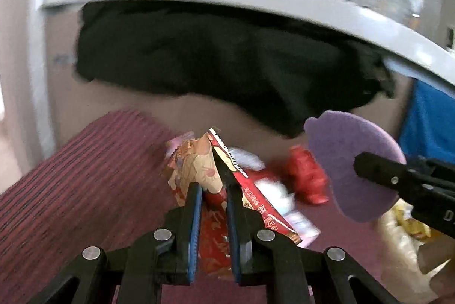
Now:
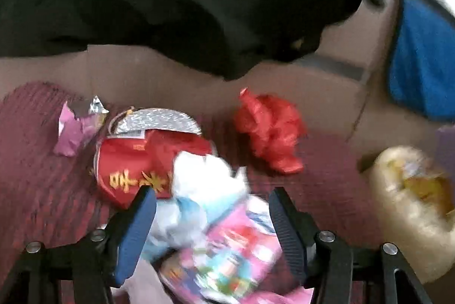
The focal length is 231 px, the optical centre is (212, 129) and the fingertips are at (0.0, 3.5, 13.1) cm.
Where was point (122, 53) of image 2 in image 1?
[210, 104]
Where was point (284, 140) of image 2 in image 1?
[319, 181]
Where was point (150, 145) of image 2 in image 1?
[236, 172]
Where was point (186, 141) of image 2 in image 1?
[260, 173]
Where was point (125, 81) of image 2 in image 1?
[209, 125]
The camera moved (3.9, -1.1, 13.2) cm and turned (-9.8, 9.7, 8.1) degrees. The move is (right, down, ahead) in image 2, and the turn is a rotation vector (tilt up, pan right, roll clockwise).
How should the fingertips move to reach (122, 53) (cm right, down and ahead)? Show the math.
Same point in image 1: (210, 104)
Lens distortion: too large to triangulate
Depth ≈ 30.2 cm
Right of the camera ≈ -13.0 cm
Down from the camera ≈ -10.8 cm
Offset = (right, down, depth) - fingertips = (-13.0, -10.8, 30.2) - (0.0, 3.5, 13.1) = (-13.0, -14.3, 17.1) cm
Between the fingers? no
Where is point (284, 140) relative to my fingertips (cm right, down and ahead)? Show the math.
Same point in image 1: (319, 181)
Lens distortion: too large to triangulate
Depth ≈ 23.6 cm
Right of the camera ≈ 7.6 cm
Down from the camera ≈ 1.2 cm
Offset = (right, down, depth) - fingertips = (7.6, 1.2, 23.6) - (0.0, 3.5, 13.1) = (7.6, -2.3, 10.5) cm
Between the fingers? no
